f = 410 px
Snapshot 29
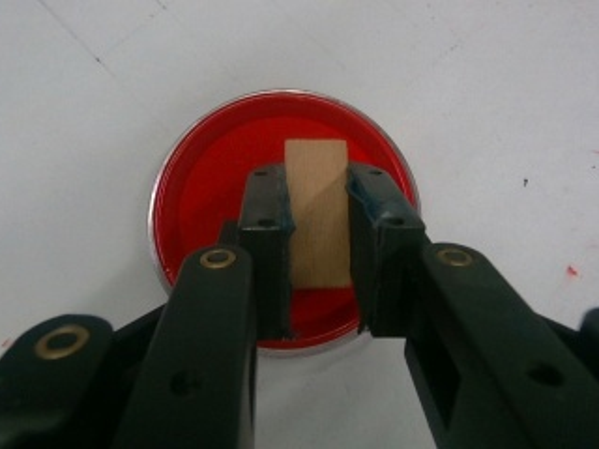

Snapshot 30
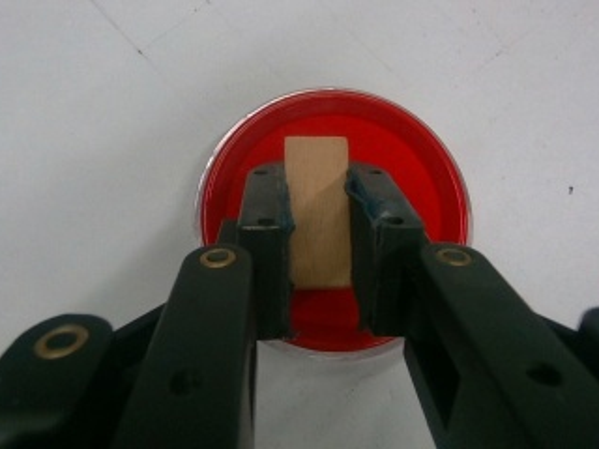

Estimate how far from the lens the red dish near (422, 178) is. 12.1 cm
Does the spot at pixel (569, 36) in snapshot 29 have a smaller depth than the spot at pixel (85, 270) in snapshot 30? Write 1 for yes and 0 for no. 0
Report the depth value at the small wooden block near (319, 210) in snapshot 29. 10.2 cm
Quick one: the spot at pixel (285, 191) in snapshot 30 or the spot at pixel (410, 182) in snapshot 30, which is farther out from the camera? the spot at pixel (410, 182) in snapshot 30
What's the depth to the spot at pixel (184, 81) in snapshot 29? 14.1 cm
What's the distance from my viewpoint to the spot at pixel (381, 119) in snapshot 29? 13.9 cm
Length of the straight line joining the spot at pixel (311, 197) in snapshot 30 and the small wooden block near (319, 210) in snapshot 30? 0.4 cm
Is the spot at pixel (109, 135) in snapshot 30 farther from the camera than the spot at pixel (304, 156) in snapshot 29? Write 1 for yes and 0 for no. 1
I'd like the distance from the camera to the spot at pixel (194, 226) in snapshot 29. 11.8 cm
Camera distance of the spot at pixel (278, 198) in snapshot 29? 9.1 cm
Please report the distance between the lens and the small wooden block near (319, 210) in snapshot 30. 10.3 cm
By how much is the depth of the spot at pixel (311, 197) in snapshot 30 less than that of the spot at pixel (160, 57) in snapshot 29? 3.9 cm
